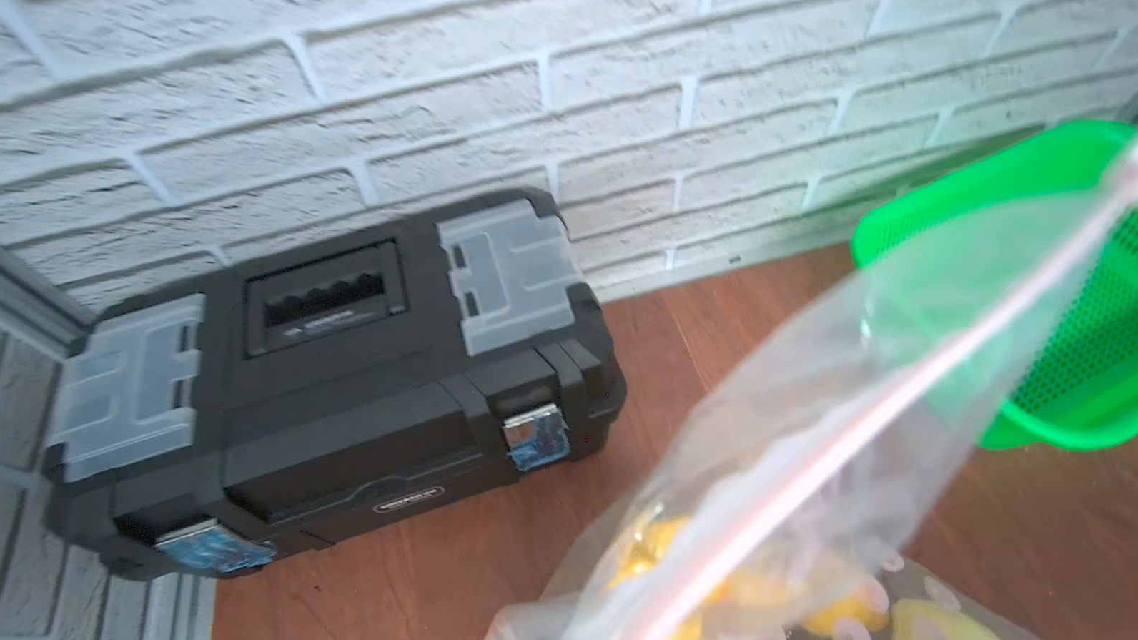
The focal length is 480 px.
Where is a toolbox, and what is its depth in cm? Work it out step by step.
Pixel: (352, 380)
Endpoints: (51, 479), (597, 303)
Span in the image = √((597 − 51)² + (479 − 303)²) = 574 px
Physical span ≈ 40.0 cm
Depth = focal length × physical span / span in the image = 480 × 40.0 / 574 = 33.4 cm
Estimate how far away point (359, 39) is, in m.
0.362
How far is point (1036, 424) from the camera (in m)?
0.388
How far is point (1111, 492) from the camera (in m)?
0.444
